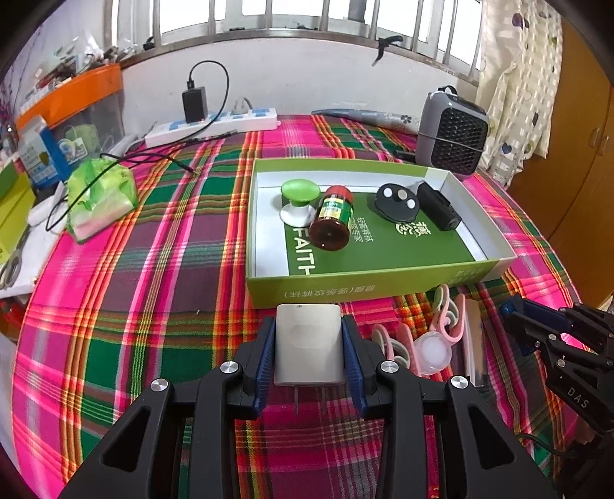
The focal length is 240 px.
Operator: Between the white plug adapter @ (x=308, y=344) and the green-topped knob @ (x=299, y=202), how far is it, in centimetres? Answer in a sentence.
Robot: The 3D distance between the green-topped knob @ (x=299, y=202) and the white plug adapter @ (x=308, y=344) comes to 12.1 cm.
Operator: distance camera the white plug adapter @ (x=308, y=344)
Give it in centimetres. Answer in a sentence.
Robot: The z-distance from the camera to the white plug adapter @ (x=308, y=344) is 10.4 cm.
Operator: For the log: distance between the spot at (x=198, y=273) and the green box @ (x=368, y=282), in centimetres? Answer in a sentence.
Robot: The actual distance between the spot at (x=198, y=273) and the green box @ (x=368, y=282) is close to 12.6 cm.
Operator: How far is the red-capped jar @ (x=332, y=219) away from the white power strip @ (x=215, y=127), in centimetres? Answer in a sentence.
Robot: The estimated distance from the white power strip @ (x=215, y=127) to the red-capped jar @ (x=332, y=219) is 32.2 cm.
